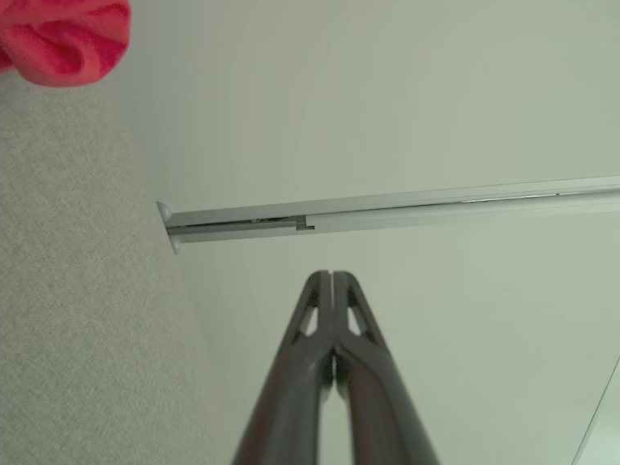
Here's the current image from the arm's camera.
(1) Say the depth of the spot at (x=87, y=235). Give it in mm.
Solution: 264 millimetres.
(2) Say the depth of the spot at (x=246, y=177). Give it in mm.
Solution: 717 millimetres.
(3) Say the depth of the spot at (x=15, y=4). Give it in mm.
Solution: 137 millimetres.
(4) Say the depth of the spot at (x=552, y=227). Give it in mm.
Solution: 752 millimetres.
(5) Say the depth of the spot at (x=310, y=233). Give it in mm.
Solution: 773 millimetres.
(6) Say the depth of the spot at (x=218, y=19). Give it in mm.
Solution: 597 millimetres.
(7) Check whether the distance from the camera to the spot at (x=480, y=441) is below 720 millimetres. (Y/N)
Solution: N.
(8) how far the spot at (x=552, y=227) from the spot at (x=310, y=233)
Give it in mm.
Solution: 477 millimetres.
